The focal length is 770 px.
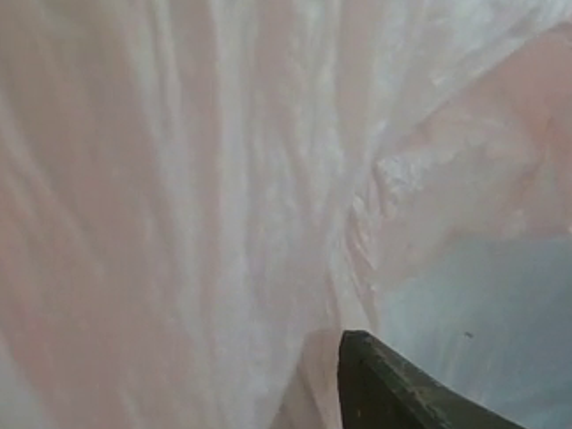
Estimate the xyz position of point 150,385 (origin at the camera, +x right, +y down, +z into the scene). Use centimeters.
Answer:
(-3.3, 4.2, 18.3)

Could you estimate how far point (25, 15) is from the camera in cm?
16.7

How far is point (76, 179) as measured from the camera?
176mm

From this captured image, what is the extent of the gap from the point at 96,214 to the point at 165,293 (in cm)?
2.6

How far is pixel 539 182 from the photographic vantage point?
209 millimetres

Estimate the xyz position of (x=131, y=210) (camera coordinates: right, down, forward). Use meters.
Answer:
(-0.038, -0.001, 0.182)

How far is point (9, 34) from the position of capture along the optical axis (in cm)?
16.5

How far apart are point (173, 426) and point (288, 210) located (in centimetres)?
6.2

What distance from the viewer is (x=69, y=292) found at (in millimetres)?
175

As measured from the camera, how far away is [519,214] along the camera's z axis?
8.18 inches

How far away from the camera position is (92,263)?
0.178 metres

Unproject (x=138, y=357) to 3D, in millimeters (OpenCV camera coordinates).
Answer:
(-36, 35, 182)

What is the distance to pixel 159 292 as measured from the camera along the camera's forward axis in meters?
0.185

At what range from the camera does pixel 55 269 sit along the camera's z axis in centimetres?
17.4
